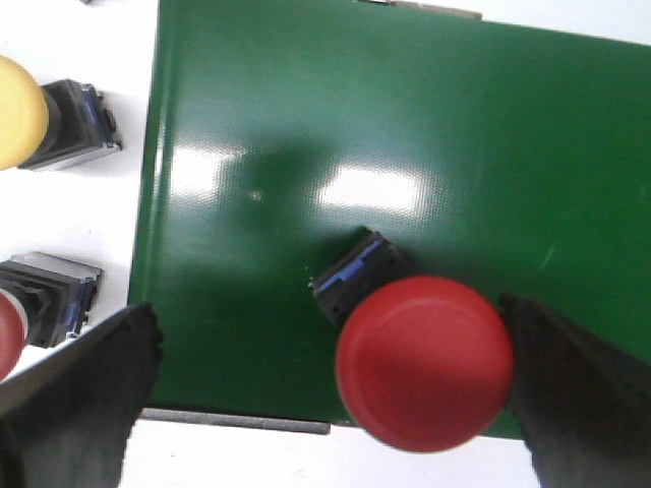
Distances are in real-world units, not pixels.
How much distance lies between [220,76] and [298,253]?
67 millimetres

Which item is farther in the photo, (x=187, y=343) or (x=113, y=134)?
(x=113, y=134)

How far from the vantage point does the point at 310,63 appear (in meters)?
0.172

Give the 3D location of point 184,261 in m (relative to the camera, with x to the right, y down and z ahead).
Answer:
(-0.050, 0.014, 0.176)

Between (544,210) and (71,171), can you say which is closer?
(544,210)

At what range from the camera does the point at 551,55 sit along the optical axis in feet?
0.581

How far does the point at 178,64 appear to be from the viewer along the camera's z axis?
0.170 meters

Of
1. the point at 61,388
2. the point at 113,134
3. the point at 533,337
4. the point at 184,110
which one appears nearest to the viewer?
the point at 61,388

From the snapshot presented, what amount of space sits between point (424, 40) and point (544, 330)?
4.61 inches

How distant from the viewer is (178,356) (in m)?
0.178

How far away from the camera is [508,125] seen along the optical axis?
179 millimetres

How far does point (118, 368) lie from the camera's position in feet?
0.292

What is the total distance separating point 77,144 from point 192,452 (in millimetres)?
159

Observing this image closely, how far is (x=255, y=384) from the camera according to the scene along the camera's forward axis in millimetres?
180

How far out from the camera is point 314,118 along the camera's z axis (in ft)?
0.572

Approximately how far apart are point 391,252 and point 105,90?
6.32 inches

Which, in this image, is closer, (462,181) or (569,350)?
(569,350)

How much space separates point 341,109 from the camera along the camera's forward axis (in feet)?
0.573

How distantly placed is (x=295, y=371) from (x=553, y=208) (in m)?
0.111

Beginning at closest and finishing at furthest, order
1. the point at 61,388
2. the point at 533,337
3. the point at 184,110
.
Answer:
1. the point at 61,388
2. the point at 533,337
3. the point at 184,110

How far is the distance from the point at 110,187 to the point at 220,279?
0.096m

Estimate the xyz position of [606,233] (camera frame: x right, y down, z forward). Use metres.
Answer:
(0.103, 0.004, 0.184)

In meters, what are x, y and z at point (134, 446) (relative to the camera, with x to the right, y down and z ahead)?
(-0.096, 0.112, 0.251)
